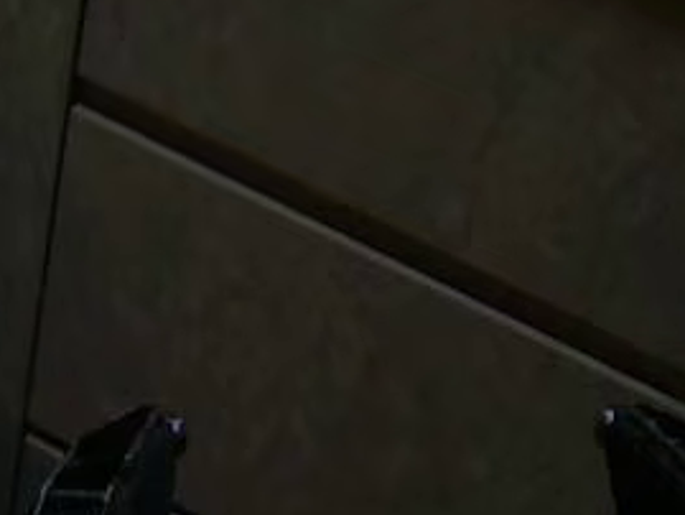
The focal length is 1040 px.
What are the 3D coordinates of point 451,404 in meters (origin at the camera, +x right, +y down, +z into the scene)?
(0.055, 0.072, 0.511)

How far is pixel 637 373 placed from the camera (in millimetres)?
463

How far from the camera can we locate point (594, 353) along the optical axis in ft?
1.528

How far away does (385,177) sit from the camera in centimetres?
46.1

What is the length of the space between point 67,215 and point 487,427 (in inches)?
9.52

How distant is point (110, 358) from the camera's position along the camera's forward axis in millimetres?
580

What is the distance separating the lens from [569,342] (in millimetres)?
468

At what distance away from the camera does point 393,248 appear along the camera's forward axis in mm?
477

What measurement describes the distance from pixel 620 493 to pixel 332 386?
1.409 feet

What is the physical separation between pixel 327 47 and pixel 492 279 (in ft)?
0.412

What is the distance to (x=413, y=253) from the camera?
475 millimetres

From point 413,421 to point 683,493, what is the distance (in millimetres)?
438

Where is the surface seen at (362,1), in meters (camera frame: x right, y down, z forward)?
(0.008, -0.105, 0.428)

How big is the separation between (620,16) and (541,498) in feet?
0.808

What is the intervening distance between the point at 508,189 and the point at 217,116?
13.7 cm

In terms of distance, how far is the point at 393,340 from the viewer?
1.656ft

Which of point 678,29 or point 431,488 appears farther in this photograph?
point 431,488

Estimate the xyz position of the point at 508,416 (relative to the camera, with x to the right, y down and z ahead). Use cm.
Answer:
(8.1, 7.7, 50.3)

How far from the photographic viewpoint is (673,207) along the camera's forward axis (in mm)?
421
